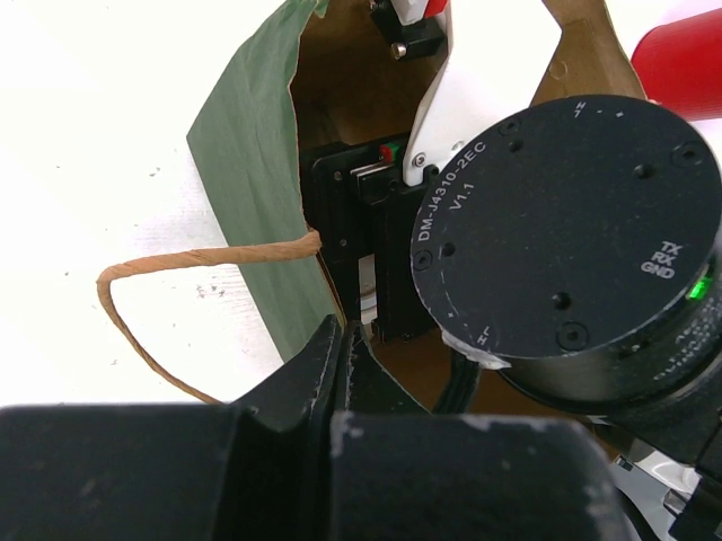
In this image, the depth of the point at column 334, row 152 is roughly 17.1 cm.
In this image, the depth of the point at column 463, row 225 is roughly 10.9 cm.
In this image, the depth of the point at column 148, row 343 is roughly 36.3 cm.
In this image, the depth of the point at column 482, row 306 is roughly 9.9 cm.
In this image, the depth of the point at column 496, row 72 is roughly 14.8 cm.
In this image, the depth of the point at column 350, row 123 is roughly 33.7 cm.
